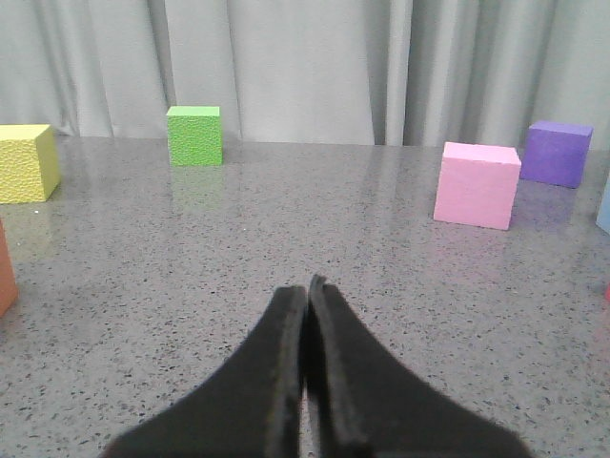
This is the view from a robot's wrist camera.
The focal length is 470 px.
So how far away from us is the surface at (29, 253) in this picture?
Approximately 14 inches
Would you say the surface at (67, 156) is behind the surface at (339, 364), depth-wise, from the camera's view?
Yes
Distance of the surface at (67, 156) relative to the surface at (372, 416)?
Approximately 24 inches
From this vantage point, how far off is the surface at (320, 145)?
Approximately 27 inches
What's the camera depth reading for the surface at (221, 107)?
Approximately 26 inches
